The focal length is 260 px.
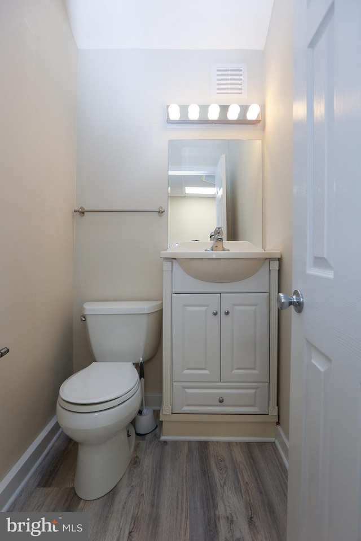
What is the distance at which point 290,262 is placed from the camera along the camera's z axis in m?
1.27

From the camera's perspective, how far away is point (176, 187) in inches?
69.6

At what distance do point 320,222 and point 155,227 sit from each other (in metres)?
1.31

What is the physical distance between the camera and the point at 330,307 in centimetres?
51

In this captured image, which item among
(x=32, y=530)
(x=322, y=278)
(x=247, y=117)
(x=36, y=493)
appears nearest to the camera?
(x=322, y=278)

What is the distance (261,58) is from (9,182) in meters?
1.75

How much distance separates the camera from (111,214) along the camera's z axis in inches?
69.4

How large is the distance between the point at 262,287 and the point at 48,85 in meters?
1.56

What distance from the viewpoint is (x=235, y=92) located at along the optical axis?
174cm

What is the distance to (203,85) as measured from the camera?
175 cm

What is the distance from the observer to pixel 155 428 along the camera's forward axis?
5.02 feet

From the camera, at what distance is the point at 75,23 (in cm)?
164

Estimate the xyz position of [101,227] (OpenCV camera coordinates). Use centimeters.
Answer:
(-53, -29, 176)

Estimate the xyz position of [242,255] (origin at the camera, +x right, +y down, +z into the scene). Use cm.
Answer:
(31, -7, 131)

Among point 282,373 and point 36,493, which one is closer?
point 36,493

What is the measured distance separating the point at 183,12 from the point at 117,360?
6.97 feet

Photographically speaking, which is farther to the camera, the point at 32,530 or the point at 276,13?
the point at 276,13

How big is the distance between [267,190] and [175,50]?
44.0 inches

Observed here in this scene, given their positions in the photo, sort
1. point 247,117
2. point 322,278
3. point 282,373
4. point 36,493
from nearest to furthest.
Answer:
point 322,278, point 36,493, point 282,373, point 247,117

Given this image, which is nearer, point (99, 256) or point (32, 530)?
point (32, 530)

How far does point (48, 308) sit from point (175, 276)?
0.71 meters

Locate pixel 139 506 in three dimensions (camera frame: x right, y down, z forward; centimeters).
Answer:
(-16, 93, 104)

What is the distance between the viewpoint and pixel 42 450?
1305mm
